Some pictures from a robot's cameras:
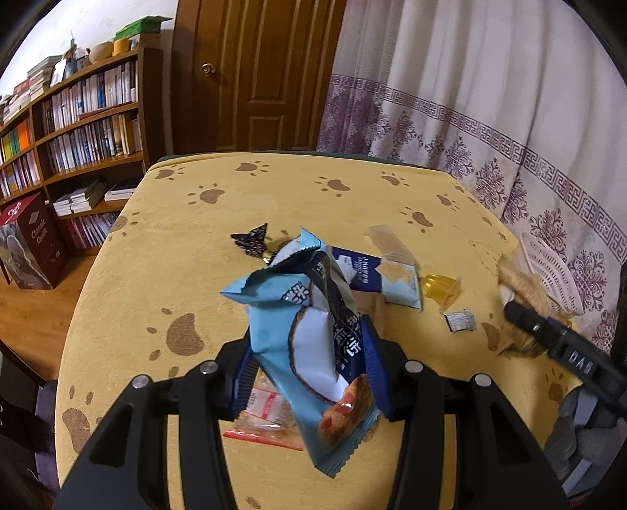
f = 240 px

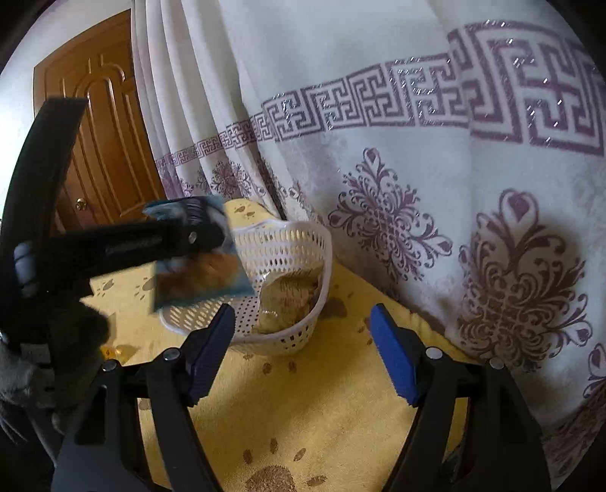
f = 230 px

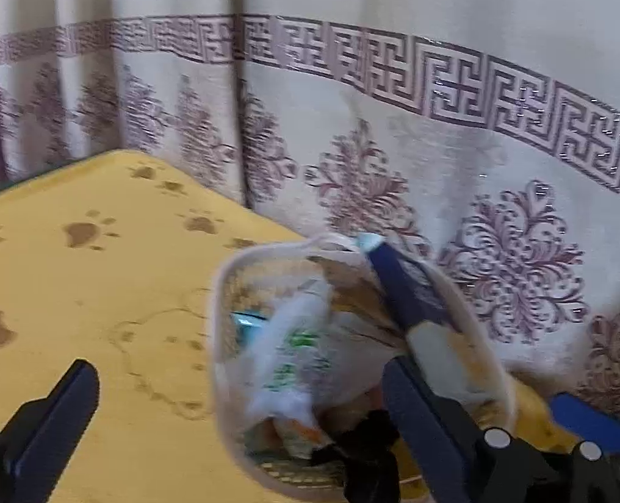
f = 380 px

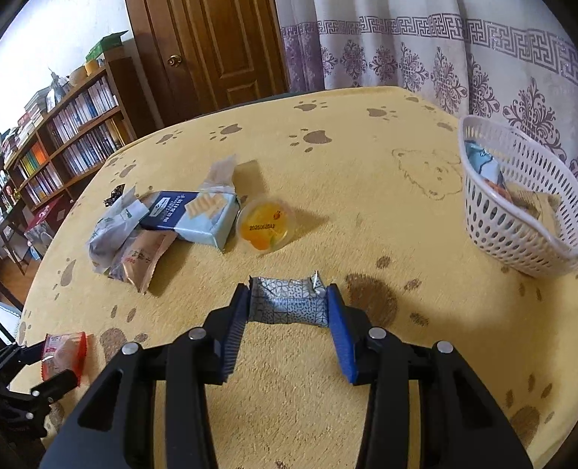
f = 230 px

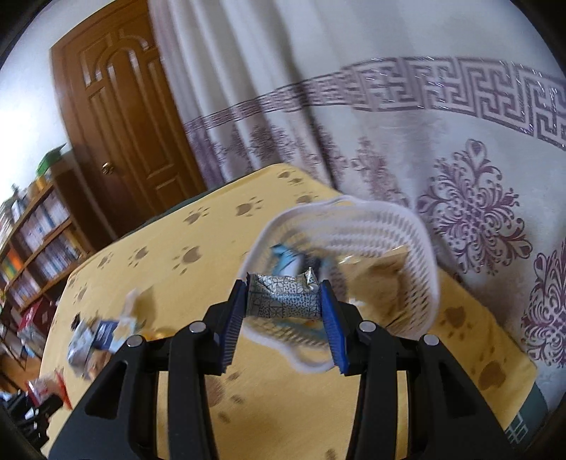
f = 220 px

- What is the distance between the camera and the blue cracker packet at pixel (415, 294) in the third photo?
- 206 millimetres
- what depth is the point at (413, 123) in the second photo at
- 128 millimetres
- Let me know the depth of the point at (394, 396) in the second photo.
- 140 millimetres
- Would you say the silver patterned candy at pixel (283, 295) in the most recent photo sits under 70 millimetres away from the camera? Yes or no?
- no
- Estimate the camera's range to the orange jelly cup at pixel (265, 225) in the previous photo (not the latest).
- 171 millimetres
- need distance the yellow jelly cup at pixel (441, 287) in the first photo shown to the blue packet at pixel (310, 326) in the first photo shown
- 222 millimetres
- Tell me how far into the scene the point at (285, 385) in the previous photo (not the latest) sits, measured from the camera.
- 115 millimetres
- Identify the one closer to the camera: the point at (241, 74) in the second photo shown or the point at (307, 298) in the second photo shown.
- the point at (307, 298) in the second photo shown
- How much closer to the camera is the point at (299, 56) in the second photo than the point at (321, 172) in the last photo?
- 229 millimetres
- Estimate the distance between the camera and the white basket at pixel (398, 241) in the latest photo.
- 211 millimetres
